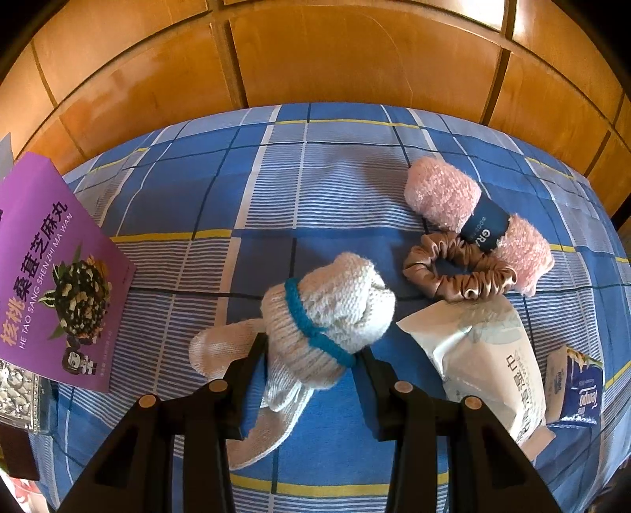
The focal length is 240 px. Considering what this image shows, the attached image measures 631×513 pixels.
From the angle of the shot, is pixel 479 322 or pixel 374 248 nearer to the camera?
pixel 479 322

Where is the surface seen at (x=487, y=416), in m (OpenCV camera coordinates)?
(0.058, 0.046, 0.054)

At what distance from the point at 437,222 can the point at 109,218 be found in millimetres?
306

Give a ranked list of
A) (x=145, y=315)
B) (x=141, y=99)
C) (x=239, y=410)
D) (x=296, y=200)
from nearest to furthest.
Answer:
(x=239, y=410)
(x=145, y=315)
(x=296, y=200)
(x=141, y=99)

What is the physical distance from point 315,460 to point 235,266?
0.414ft

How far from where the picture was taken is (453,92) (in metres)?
0.233

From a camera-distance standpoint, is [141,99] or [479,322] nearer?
[479,322]

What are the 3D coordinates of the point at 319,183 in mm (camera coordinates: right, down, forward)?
(8, -74, 184)

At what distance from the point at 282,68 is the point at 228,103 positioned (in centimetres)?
9.9

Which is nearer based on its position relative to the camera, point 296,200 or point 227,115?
point 296,200

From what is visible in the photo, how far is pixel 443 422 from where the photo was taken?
0.062 metres

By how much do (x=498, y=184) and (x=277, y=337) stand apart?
25.5cm

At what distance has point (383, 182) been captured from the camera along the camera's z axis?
0.183 metres

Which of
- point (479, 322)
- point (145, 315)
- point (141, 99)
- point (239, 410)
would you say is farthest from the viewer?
point (141, 99)

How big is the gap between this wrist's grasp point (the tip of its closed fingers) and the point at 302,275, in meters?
0.042

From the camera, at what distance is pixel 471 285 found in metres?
0.116

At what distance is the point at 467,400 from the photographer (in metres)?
0.064

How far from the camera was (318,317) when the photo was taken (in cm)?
9.6

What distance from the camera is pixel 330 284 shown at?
0.098 meters

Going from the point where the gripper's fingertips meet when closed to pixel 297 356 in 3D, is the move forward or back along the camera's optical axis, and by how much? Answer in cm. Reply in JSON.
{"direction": "back", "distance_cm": 3.2}

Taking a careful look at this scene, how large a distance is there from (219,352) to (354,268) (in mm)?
81

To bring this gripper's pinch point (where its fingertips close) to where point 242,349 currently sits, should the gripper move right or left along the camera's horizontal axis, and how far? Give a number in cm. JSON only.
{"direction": "left", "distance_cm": 3.5}

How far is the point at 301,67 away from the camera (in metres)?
0.237

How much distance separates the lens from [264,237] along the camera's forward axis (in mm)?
163

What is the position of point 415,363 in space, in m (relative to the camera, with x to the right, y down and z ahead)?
(0.059, 0.049, 0.120)

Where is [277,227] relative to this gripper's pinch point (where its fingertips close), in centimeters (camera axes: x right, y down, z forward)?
(-2.3, -7.0, 3.7)

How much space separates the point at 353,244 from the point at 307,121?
0.576ft
